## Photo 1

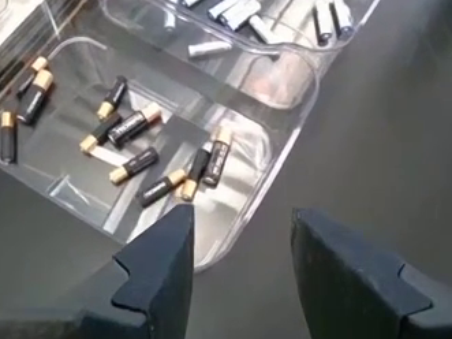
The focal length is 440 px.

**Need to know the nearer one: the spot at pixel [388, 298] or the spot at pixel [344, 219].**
The spot at pixel [388, 298].

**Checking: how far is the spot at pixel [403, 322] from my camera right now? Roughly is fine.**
Roughly 6 centimetres.

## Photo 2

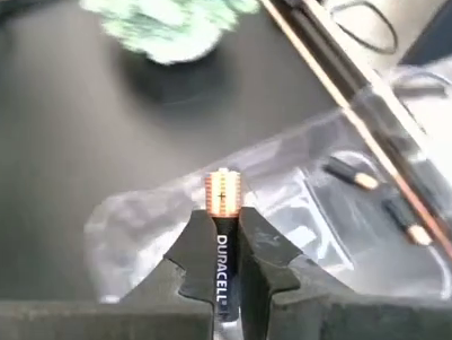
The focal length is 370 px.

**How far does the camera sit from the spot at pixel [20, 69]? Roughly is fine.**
Roughly 36 centimetres.

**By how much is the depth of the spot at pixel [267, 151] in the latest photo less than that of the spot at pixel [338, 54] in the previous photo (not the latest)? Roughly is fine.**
8 centimetres.

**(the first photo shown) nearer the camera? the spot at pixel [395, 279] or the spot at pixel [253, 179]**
The spot at pixel [395, 279].

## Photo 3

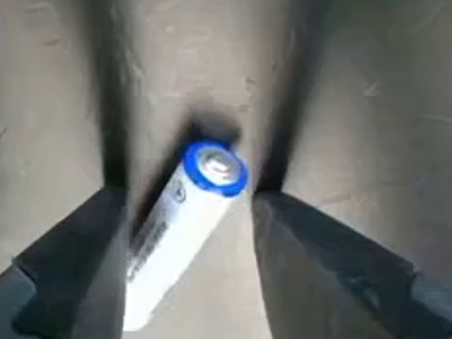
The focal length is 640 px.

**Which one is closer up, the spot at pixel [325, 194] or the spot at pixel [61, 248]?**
The spot at pixel [61, 248].

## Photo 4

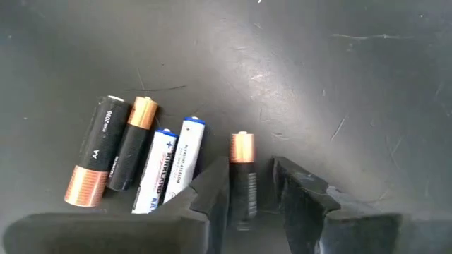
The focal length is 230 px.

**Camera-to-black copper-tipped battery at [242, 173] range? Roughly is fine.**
Roughly 10 centimetres.

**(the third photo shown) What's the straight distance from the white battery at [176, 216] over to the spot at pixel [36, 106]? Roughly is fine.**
Roughly 3 centimetres.

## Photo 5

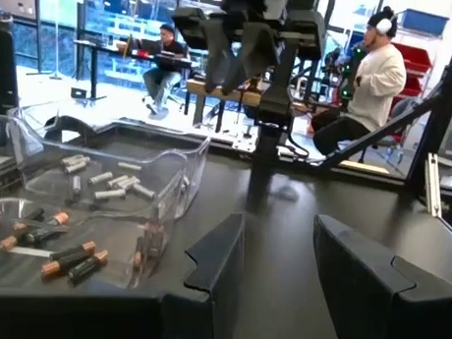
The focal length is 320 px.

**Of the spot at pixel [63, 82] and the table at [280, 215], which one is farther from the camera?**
The spot at pixel [63, 82].

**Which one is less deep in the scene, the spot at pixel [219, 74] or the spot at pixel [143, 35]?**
The spot at pixel [219, 74].

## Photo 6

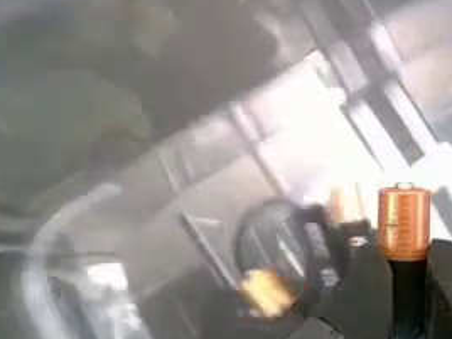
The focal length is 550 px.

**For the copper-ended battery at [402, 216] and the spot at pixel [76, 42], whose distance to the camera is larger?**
The spot at pixel [76, 42].

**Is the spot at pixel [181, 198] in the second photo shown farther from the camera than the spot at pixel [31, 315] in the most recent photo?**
Yes.

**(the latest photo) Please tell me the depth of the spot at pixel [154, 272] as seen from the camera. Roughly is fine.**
Roughly 18 centimetres.

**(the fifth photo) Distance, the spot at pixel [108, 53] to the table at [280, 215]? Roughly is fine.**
Roughly 352 centimetres.

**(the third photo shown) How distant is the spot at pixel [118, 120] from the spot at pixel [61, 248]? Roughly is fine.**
Roughly 3 centimetres.

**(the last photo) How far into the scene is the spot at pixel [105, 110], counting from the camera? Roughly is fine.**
Roughly 20 centimetres.

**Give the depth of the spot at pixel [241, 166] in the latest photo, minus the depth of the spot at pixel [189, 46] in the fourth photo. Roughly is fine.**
7 centimetres.

